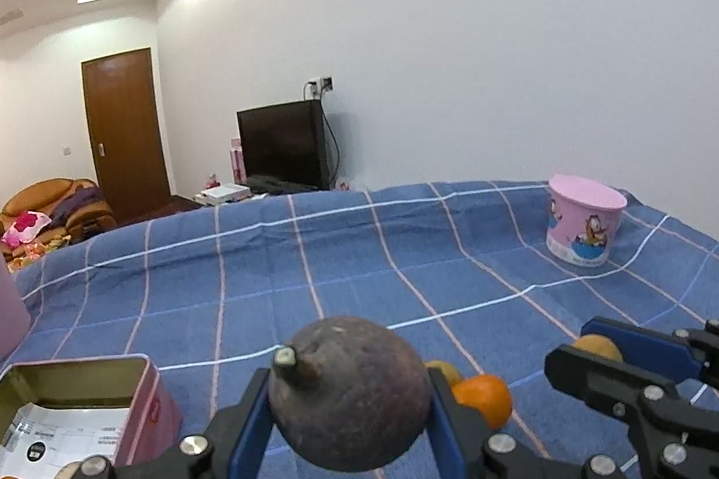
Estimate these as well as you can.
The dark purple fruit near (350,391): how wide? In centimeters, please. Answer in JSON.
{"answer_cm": 4.6}
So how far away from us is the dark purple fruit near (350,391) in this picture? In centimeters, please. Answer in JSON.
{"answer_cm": 8.6}
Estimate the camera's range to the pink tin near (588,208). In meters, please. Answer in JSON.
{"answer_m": 0.312}
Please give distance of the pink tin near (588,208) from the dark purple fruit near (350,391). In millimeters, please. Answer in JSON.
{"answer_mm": 362}
